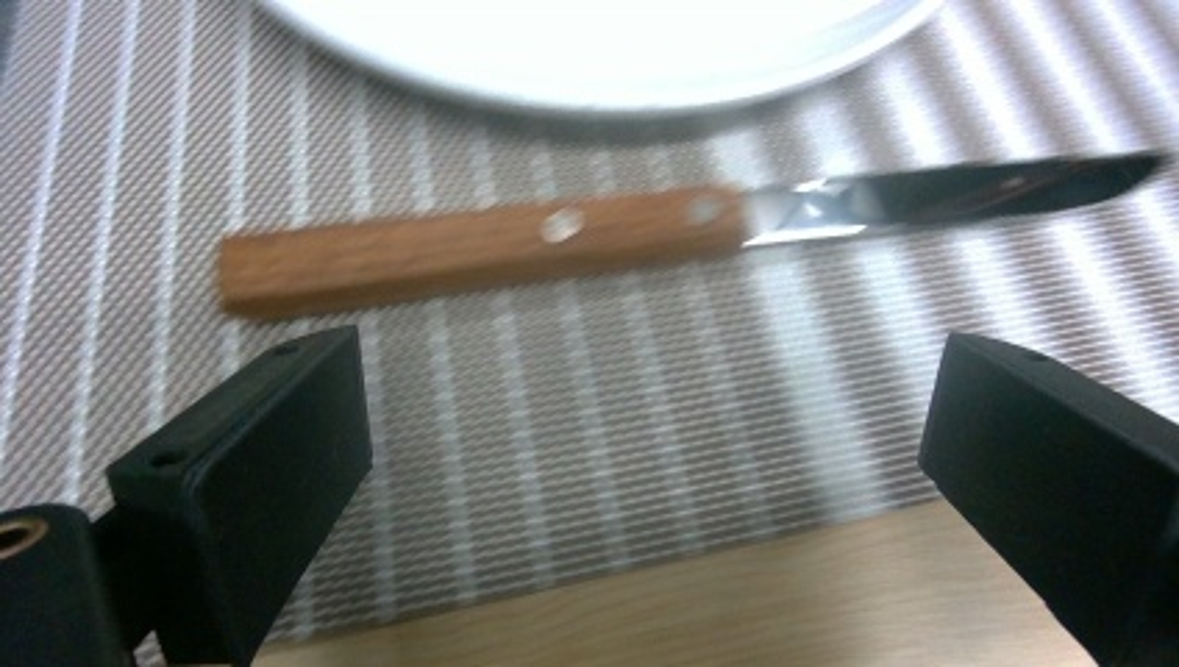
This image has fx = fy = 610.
length the wooden handle please About 9.5 cm.
Which of the two, the wooden handle or the white plate, is further from the camera? The white plate.
What's the actual width across the wooden handle? About 1.4 cm.
I'm wondering how far the wooden handle located at column 474, row 251 is from the white plate located at column 599, row 54. About 6.3 cm.
